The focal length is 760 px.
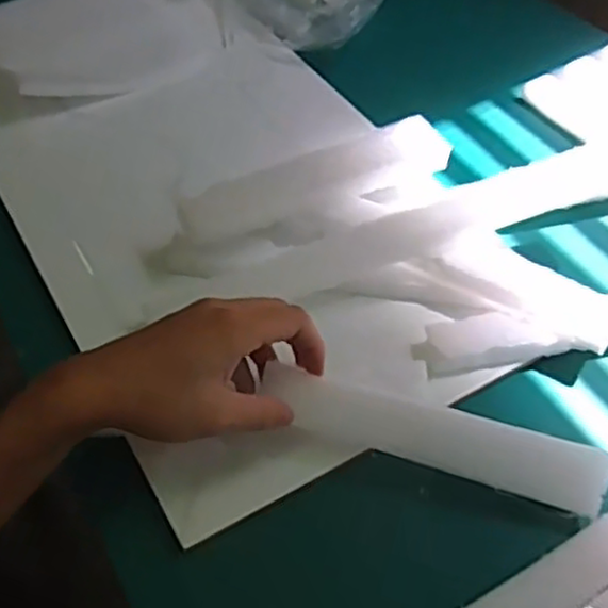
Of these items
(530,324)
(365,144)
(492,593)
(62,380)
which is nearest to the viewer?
(62,380)

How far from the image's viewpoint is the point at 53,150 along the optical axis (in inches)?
24.39

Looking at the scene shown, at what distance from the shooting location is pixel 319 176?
0.537m

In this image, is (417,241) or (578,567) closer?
(578,567)

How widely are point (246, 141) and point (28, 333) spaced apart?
242 mm

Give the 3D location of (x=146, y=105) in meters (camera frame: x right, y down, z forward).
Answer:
(-0.143, -0.176, 0.662)

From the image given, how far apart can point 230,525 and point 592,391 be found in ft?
0.795

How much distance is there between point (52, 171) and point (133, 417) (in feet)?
1.018

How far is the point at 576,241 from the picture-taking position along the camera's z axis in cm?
57.5

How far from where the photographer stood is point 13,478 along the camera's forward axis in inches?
13.87

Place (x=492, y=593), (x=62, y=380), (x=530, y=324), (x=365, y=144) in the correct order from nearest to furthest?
(x=62, y=380)
(x=492, y=593)
(x=530, y=324)
(x=365, y=144)

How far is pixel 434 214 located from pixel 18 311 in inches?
11.57

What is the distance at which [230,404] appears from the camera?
387 mm

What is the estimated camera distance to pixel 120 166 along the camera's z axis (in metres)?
0.607

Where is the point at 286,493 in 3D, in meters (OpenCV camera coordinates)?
(-0.012, 0.110, 0.441)

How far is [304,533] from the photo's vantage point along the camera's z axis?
427 mm

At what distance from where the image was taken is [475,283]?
503 mm

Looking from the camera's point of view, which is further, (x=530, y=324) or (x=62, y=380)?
(x=530, y=324)

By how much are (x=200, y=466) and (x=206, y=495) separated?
0.057 ft

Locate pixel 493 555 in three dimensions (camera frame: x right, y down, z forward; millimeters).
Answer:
(98, 133, 417)

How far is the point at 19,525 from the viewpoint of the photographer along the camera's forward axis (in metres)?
1.095

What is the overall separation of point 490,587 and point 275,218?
269 millimetres

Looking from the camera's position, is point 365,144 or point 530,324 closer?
point 530,324
